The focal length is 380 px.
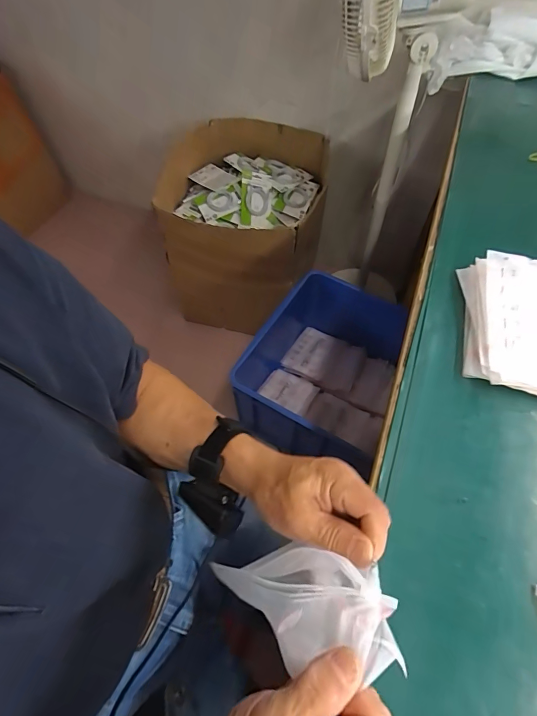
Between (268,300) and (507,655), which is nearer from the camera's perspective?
(507,655)

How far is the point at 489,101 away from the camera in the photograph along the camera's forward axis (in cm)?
90.7

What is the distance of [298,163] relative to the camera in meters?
1.336

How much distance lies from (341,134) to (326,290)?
1.972 feet

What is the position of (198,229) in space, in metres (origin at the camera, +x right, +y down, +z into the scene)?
(-0.187, -0.341, 1.022)

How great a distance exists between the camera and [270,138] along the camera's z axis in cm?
133.6

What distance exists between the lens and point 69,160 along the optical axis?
1.714m

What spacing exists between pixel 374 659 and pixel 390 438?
216 millimetres

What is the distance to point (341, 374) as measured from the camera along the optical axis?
1305 mm

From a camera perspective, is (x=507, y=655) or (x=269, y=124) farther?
(x=269, y=124)

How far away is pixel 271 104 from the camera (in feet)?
4.649

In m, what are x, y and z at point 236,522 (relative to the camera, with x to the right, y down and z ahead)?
(-0.031, 0.161, 0.376)

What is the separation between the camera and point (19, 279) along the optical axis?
23.8 cm

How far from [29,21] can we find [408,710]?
198.0cm

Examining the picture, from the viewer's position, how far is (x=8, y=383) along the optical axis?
0.227m

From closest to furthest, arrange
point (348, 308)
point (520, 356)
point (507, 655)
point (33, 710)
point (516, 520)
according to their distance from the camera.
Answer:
point (33, 710)
point (507, 655)
point (516, 520)
point (520, 356)
point (348, 308)

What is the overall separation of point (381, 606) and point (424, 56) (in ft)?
3.329

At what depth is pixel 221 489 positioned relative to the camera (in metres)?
0.366

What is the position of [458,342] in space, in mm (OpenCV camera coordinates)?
(235, -20, 475)

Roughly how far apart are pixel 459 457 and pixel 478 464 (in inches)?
0.75

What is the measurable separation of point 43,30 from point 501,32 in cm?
143.6

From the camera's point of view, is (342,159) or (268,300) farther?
(342,159)

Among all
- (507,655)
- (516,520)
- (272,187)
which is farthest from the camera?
(272,187)
